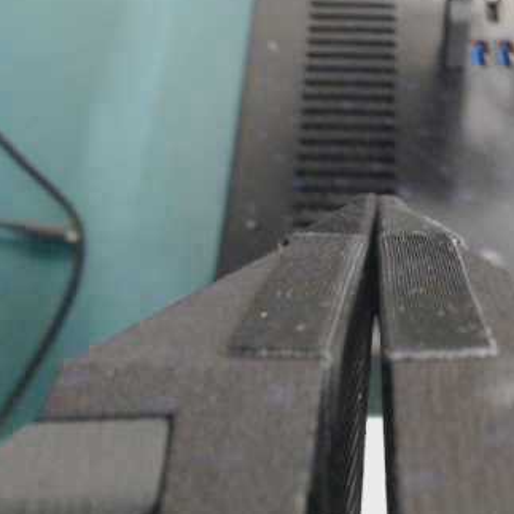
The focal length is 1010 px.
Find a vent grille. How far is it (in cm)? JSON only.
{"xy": [347, 97], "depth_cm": 32.4}
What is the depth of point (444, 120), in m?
0.319
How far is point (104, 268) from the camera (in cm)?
51.2
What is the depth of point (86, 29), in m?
0.621
